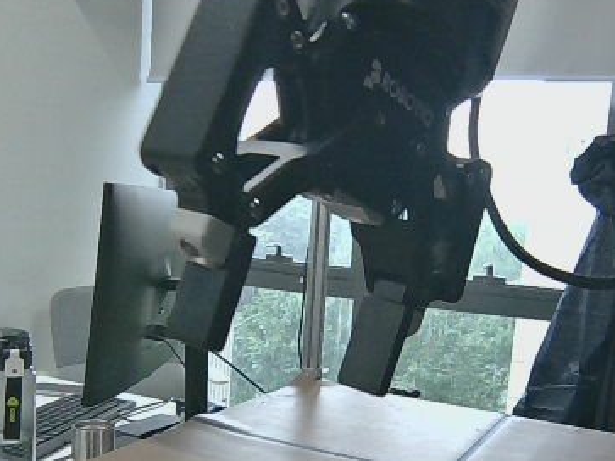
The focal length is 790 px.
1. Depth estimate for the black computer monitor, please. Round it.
119 cm
